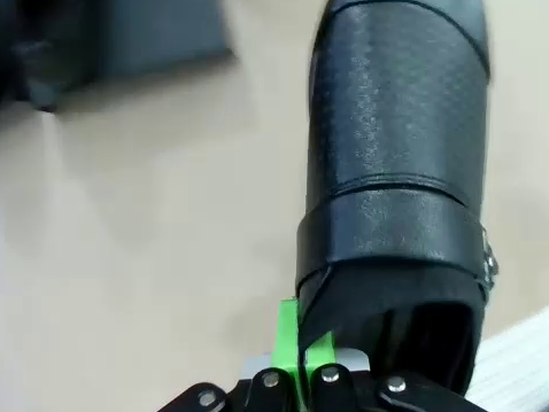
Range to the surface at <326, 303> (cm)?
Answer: approx. 11.6 centimeters
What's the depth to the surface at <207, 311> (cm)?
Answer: approx. 40.0 centimeters
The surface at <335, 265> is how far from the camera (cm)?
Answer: approx. 11.7 centimeters
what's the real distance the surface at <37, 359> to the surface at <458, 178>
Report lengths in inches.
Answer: approx. 17.7 inches
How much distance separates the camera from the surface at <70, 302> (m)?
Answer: approx. 0.398 meters
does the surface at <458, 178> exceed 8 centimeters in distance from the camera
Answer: yes
